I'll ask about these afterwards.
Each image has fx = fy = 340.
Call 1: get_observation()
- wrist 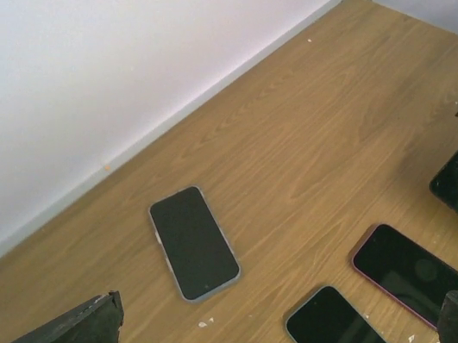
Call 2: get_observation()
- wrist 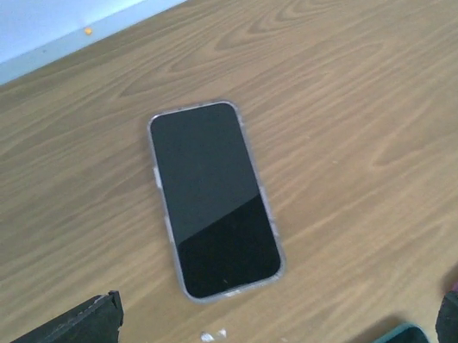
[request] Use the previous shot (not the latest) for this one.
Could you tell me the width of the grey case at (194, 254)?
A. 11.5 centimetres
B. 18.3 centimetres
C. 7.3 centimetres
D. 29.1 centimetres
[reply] C
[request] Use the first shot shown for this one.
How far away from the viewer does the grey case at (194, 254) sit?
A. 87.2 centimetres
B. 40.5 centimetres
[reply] B
